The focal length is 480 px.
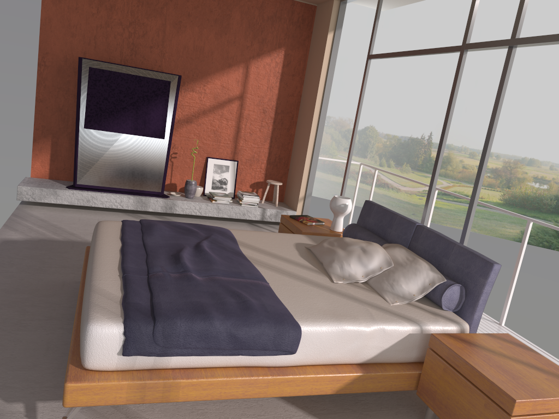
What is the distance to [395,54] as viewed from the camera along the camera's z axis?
5.08 m

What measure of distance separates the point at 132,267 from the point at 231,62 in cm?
447

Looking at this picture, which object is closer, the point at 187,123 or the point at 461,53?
the point at 461,53

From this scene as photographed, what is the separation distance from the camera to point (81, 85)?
578 centimetres

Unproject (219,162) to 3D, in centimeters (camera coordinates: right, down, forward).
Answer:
(-86, -68, 694)

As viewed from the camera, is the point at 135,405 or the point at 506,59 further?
the point at 506,59

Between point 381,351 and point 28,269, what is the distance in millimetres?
2992

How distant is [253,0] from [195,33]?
0.92 meters

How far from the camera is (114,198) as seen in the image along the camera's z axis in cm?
606

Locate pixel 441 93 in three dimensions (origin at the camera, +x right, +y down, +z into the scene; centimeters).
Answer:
(730, -524, 2175)

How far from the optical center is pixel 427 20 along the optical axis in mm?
21553

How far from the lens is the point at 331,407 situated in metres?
2.84

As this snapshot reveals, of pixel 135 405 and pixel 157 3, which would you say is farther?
pixel 157 3

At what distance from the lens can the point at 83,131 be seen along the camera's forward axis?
5882 millimetres

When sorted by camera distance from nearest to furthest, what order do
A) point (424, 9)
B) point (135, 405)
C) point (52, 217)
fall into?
1. point (135, 405)
2. point (52, 217)
3. point (424, 9)

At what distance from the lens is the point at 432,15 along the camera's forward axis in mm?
21451

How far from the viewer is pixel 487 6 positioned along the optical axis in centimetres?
2066

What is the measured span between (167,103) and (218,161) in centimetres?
117

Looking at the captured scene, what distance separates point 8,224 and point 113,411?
341 centimetres

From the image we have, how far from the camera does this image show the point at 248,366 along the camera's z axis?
2544 millimetres

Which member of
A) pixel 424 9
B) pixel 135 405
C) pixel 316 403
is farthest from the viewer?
pixel 424 9

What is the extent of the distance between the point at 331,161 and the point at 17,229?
65.1 feet

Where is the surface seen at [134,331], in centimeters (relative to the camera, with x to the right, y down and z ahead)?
(-68, 57, 225)
